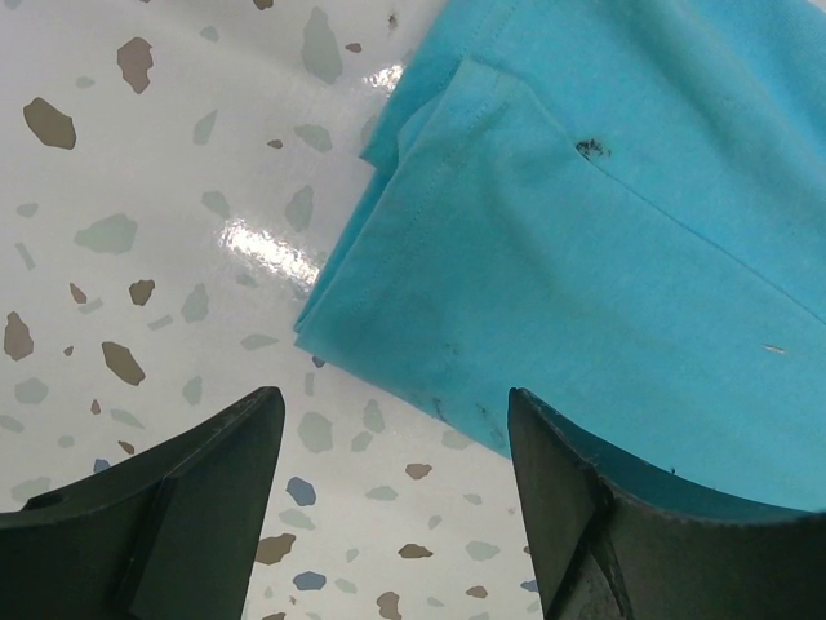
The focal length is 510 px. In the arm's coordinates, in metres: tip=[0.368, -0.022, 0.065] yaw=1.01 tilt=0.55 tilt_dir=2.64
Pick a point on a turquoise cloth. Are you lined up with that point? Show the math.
Turquoise cloth: at (586, 226)
Going straight down, the gripper lands at: (403, 337)
Offset right in the picture ≈ 0.067 m
Offset up in the picture ≈ 0.044 m
Picture right, in the arm's axes = (cos(yaw), sin(yaw)) = (cos(1.01), sin(1.01)) = (0.532, 0.847)
Picture up, in the arm's axes = (-sin(yaw), cos(yaw)) = (-0.847, 0.532)
Move = offset right × picture right + offset up × picture up = 0.067 × (0.532, 0.847) + 0.044 × (-0.847, 0.532) = (-0.002, 0.080) m
Target = tip + move = (0.368, -0.022) + (-0.002, 0.080) = (0.366, 0.058) m
Distance to move = √((-0.002)² + 0.080²) = 0.080 m
Lined up (within 0.02 m)? 0.080 ≥ 0.02, so no
